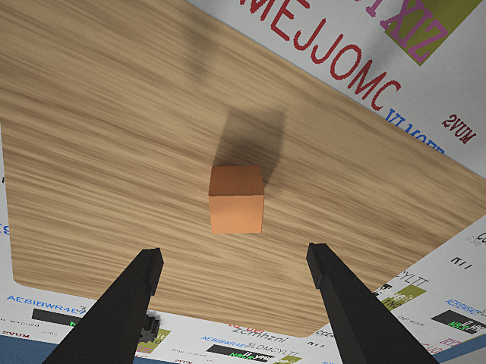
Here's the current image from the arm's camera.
Is the spot at pixel (427,332) left or right of the gripper, and by how much?
[1] 29.1 cm right
[2] 29.1 cm left
1
In a straight line, how far is the spot at pixel (336,181) from the fingertips?
[1] 10.2 cm
[2] 4.9 cm
[3] 44.9 cm
[4] 21.4 cm
1
In the left-right direction, how far is the spot at pixel (211,101) from the fingers (centimetres)?
1.3 cm left
What is the fingertip distance to the cube?
[1] 3.2 cm
[2] 1.5 cm
[3] 0.7 cm
[4] 0.4 cm
1
